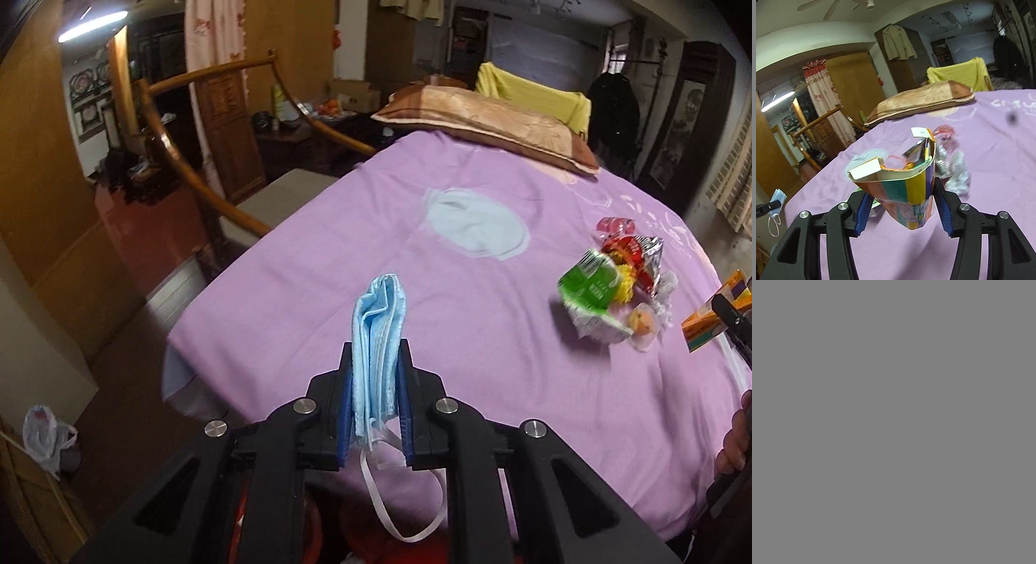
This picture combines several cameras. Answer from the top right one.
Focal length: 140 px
[INFO] closer to viewer the striped paper cup at <904, 190> vs the surface at <976, 111>: striped paper cup at <904, 190>
[INFO] camera-to-surface at <937, 30> distance (meters): 3.384
[INFO] depth of the surface at <1017, 90> (meters): 0.484
